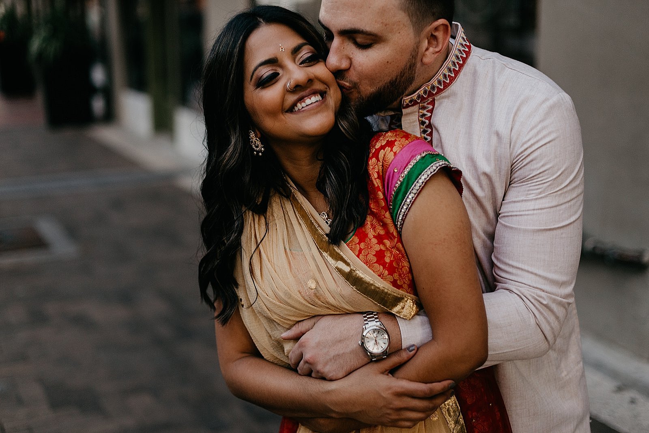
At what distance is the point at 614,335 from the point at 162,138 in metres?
10.2

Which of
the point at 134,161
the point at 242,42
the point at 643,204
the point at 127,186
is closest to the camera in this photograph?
the point at 242,42

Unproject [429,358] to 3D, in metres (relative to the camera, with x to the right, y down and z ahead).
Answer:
(0.25, 0.34, 1.56)

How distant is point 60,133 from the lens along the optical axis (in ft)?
43.6

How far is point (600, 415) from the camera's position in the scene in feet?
8.98

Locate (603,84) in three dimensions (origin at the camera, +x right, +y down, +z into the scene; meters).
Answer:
(1.40, -0.66, 3.29)

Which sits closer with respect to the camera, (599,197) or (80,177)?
(599,197)

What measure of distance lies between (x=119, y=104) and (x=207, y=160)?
13.0 metres

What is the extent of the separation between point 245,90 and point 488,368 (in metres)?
1.03

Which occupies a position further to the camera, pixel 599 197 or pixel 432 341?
pixel 599 197

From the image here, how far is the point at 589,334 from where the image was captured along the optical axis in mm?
3670

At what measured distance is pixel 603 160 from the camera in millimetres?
3365

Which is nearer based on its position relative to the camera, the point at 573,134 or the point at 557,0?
the point at 573,134

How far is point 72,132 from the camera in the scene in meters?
13.5

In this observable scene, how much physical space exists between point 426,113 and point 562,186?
0.41 meters

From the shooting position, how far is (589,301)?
362 cm

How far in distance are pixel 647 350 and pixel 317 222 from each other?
2.33 m

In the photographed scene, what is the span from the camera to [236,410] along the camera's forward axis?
12.3ft

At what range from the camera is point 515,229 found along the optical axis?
161 centimetres

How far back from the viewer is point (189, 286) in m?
5.45

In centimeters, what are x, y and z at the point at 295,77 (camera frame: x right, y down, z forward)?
(-8, -37, 175)

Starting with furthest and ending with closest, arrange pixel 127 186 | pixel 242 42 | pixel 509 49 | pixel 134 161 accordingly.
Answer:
pixel 134 161 → pixel 127 186 → pixel 509 49 → pixel 242 42

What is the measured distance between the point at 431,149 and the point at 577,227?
42 cm
